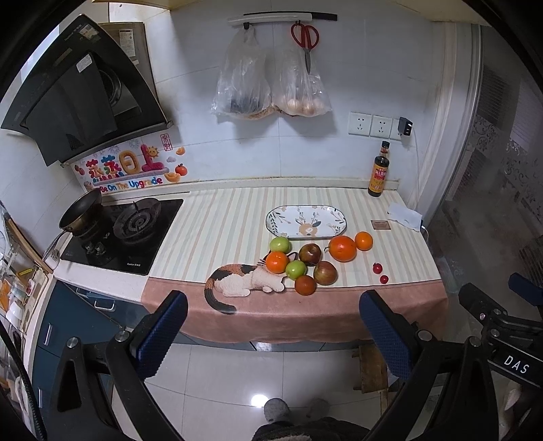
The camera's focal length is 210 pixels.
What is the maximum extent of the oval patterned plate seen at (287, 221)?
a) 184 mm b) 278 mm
b) 278 mm
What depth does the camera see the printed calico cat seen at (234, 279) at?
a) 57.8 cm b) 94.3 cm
a) 57.8 cm
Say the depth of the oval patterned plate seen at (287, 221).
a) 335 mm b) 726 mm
b) 726 mm
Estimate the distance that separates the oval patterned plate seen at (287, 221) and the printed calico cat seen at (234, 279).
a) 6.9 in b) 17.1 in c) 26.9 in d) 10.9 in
d) 10.9 in
